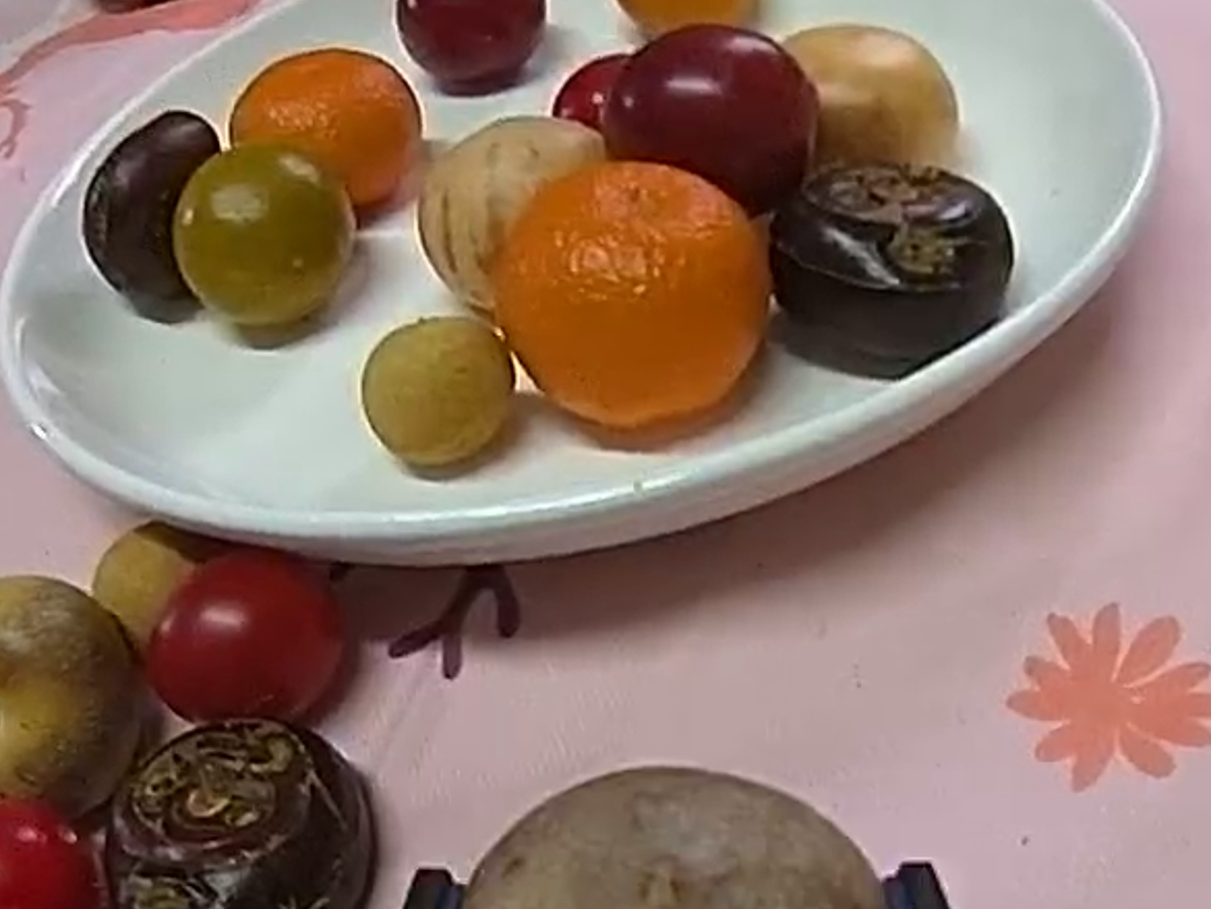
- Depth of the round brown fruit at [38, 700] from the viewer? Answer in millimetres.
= 182
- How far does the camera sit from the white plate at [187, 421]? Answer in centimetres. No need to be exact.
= 25
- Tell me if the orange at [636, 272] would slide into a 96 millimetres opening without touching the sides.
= yes
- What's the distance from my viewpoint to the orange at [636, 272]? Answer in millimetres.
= 199
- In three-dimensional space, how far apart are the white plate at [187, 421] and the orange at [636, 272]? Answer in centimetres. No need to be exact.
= 11
